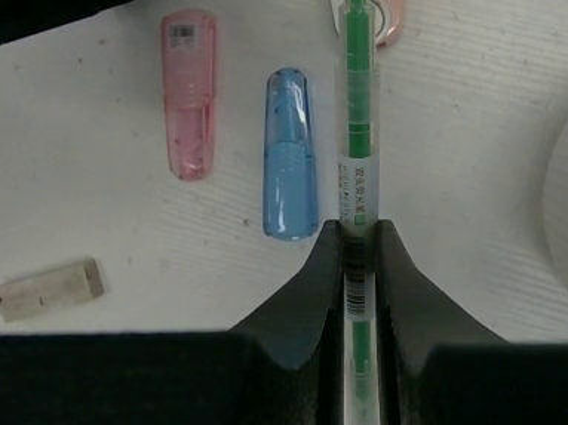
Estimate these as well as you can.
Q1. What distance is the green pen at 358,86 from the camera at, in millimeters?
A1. 128 mm, roughly.

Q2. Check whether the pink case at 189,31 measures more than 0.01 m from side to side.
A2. yes

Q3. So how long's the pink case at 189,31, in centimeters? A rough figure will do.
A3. That's around 8 cm.

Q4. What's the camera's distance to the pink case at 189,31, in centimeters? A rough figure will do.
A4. It's about 29 cm away.

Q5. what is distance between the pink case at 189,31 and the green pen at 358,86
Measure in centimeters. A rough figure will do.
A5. approx 19 cm

